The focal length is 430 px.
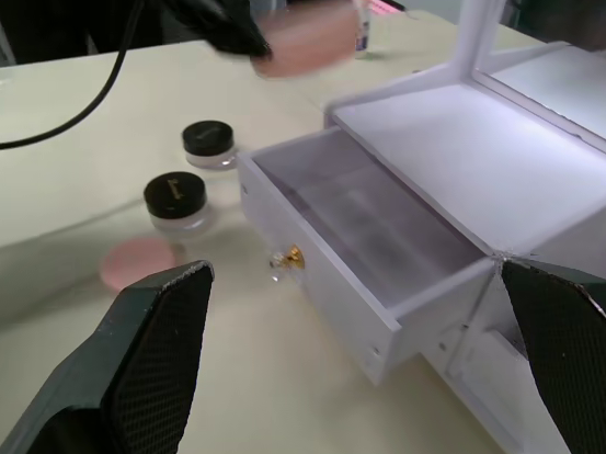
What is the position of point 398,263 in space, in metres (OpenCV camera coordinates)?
(0.055, 0.021, 0.248)

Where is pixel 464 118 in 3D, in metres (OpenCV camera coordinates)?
(0.108, -0.073, 0.287)

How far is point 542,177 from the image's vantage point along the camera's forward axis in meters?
0.238

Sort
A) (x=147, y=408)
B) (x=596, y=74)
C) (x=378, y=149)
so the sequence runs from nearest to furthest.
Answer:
(x=147, y=408), (x=378, y=149), (x=596, y=74)

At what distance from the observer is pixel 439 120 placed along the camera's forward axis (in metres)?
0.284

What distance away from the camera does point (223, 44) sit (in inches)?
7.10

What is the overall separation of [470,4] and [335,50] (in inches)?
6.19

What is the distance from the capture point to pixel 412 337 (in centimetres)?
19.0

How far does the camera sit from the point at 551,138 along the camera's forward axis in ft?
0.890

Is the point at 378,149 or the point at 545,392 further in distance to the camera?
the point at 378,149

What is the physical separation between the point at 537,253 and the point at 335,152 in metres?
0.143

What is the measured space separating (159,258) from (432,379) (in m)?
0.219

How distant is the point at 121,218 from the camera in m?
0.385

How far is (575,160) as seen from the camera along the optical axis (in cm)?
25.2

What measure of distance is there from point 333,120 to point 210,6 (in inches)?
5.16

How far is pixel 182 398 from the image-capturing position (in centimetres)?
8.0

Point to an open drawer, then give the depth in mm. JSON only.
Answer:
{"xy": [354, 238], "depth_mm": 260}

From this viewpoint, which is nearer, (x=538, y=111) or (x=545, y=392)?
(x=545, y=392)
